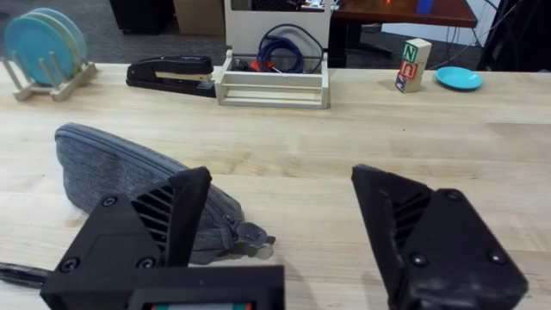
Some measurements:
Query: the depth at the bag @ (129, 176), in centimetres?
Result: Approx. 29.9 centimetres.
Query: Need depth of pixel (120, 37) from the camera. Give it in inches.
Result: Approx. 124.2 inches.
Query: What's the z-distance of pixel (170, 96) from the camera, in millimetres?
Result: Approx. 554 millimetres.
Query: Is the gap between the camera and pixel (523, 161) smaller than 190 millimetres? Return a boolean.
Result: False
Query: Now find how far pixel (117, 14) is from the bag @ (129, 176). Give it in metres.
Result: Approx. 3.441 metres.
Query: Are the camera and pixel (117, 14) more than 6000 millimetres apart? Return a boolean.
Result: False
